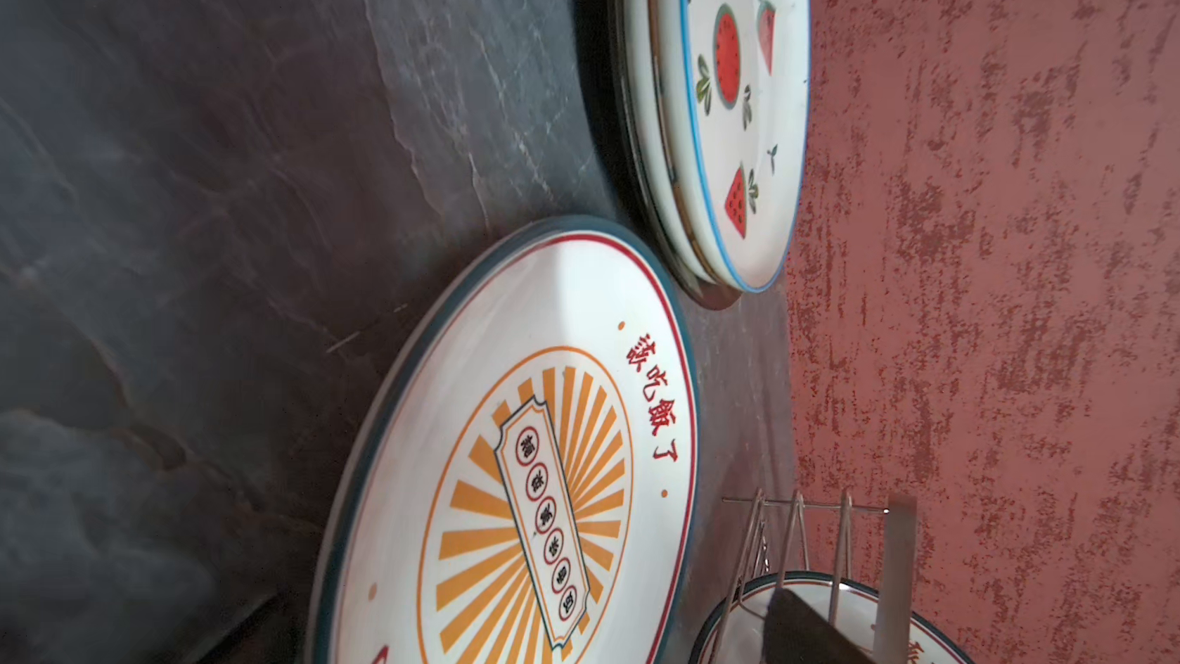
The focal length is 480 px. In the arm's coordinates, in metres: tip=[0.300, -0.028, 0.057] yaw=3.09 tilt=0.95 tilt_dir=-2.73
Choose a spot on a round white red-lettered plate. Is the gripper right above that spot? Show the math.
Round white red-lettered plate: pixel (504, 549)
Going straight down, the gripper lands at: (399, 556)
Error right in the image ≈ 0.043 m
Error up in the image ≈ -0.017 m
Image right, in the arm's axes = (cos(yaw), sin(yaw)) = (cos(3.09), sin(3.09)) = (-0.999, 0.052)
Image up, in the arm's axes = (-sin(yaw), cos(yaw)) = (-0.052, -0.999)
Move = error right × image right + error up × image up = 0.043 × (-0.999, 0.052) + (-0.017) × (-0.052, -0.999) = (-0.042, 0.019) m
Target = tip + move = (0.300, -0.028) + (-0.042, 0.019) = (0.258, -0.009) m
Distance to move = √((-0.042)² + 0.019²) = 0.046 m
Lined up (within 0.02 m)? 0.046 ≥ 0.02, so no
